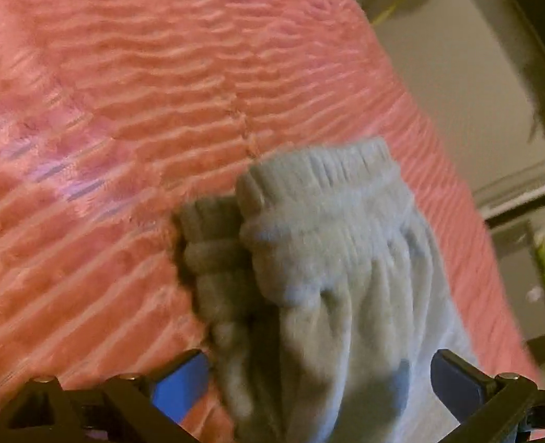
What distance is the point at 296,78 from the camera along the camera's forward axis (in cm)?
27.8

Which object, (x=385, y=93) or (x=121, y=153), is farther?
(x=385, y=93)

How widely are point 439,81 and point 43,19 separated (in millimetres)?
1877

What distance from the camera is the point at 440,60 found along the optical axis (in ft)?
5.396

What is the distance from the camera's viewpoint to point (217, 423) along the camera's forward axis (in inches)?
5.13

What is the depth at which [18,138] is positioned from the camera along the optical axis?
0.351 ft

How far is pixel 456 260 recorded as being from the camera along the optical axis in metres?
0.394

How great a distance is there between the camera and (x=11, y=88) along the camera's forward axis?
11.0 centimetres

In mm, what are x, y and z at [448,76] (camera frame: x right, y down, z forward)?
(812, -716, 1645)

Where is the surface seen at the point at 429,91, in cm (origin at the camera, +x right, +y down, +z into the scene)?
(73.6, -64.8, 171.0)

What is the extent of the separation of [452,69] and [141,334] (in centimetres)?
191.2

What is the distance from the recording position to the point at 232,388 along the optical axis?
0.136m

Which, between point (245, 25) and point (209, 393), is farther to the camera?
point (245, 25)

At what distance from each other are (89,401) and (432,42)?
6.483 feet

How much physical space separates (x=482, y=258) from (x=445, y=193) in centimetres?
11.7

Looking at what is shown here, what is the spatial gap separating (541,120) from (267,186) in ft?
6.114

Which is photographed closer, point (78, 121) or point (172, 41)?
point (78, 121)

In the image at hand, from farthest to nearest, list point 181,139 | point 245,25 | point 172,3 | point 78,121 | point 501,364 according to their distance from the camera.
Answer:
1. point 501,364
2. point 245,25
3. point 172,3
4. point 181,139
5. point 78,121

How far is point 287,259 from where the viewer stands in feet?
0.442

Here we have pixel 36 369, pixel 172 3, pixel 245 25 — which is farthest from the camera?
pixel 245 25

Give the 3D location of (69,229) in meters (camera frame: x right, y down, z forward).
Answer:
(-0.065, 0.001, 0.113)

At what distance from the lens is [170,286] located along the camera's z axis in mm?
138

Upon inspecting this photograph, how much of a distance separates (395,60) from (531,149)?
30.98 inches
